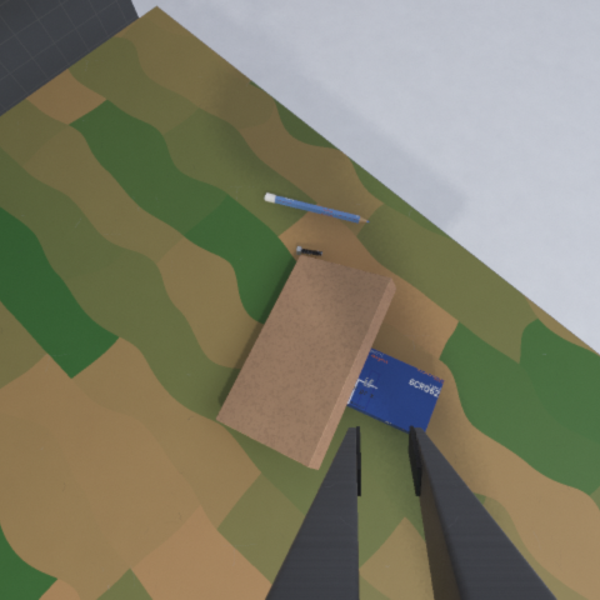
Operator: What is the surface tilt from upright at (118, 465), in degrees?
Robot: about 90°
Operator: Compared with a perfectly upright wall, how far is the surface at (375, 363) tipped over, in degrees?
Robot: about 90°
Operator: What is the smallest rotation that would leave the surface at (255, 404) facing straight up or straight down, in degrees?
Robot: about 23°
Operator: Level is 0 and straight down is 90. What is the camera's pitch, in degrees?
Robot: about 73°
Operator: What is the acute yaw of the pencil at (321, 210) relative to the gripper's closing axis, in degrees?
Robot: about 14°
